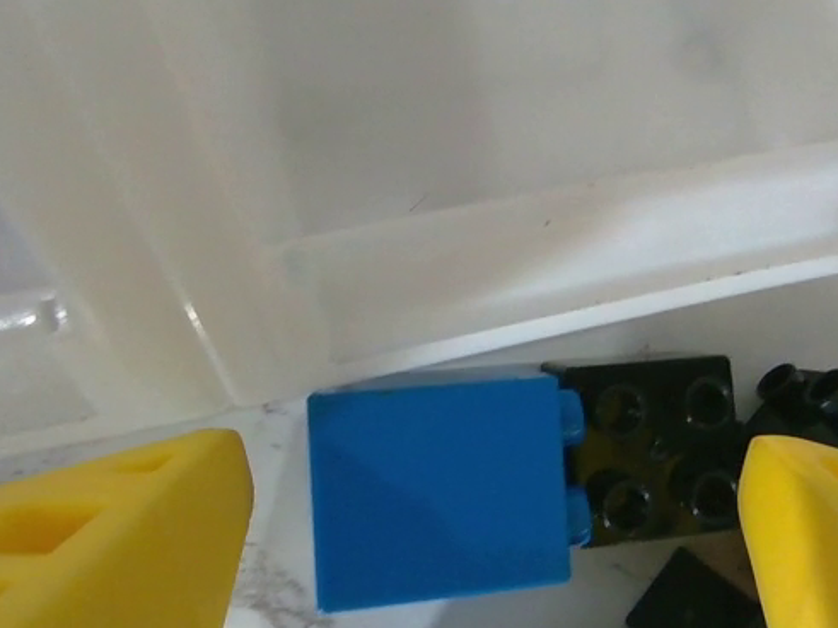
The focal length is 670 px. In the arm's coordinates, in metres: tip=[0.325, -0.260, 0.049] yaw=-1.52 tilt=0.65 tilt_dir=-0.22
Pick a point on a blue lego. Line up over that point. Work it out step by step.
Blue lego: pixel (444, 500)
Spot straight below the gripper: (487, 458)
Offset right in the picture ≈ -0.006 m
Offset up in the picture ≈ -0.007 m
Picture right, in the arm's axes = (cos(yaw), sin(yaw)) = (cos(-1.52), sin(-1.52)) = (0.051, -0.999)
Picture up, in the arm's axes = (-sin(yaw), cos(yaw)) = (0.999, 0.051)
Move = offset right * picture right + offset up * picture up = -0.006 * (0.051, -0.999) + (-0.007) * (0.999, 0.051) = (-0.007, 0.006) m
New position = tip + move = (0.325, -0.260) + (-0.007, 0.006) = (0.318, -0.254) m
Distance to move = sqrt((-0.007)^2 + 0.006^2) = 0.009 m
Lined up already (within 0.02 m)? 0.009 < 0.02, so yes
